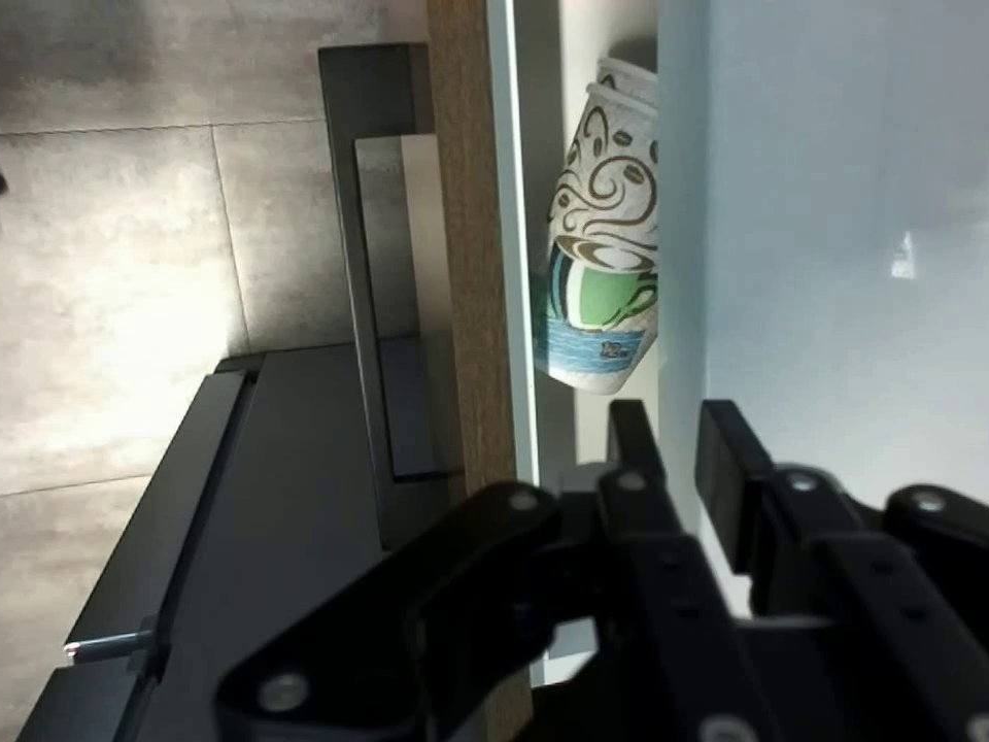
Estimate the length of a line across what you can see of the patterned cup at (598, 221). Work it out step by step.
True span ≈ 12.3 cm
Opposite edges: (593, 391), (603, 86)
Apparent span = √((603 − 593)² + (391 − 86)²) = 305 px
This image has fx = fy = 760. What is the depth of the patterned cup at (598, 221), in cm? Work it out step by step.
Distance from the camera = focal length × true span ÷ apparent span = 760 × 12.3 ÷ 305 = 30.6 cm
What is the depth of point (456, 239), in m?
0.268
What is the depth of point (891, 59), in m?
0.209
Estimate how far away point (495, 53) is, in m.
0.249
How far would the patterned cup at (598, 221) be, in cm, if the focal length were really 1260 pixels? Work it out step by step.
Distance from the camera = focal length × true span ÷ apparent span = 1260 × 12.3 ÷ 305 = 50.8 cm
